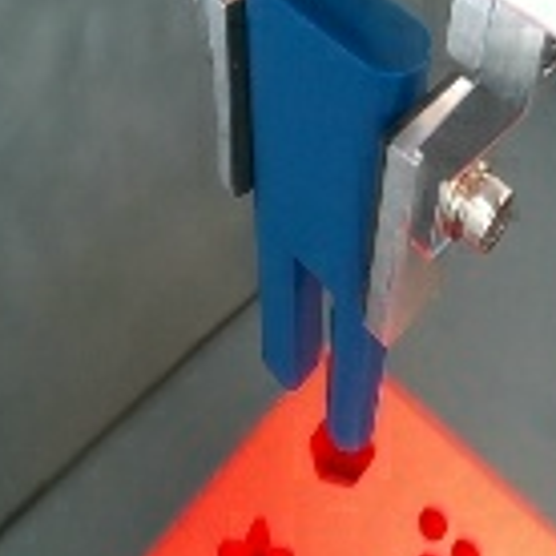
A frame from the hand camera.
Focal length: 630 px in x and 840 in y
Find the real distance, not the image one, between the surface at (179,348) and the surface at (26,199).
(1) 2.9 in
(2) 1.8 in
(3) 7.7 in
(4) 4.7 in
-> (4) 4.7 in
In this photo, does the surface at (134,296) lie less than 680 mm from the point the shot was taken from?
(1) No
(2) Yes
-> (2) Yes
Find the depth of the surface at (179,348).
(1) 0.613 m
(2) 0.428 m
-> (2) 0.428 m
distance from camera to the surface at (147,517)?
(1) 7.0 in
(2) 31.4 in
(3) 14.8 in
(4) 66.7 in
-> (3) 14.8 in
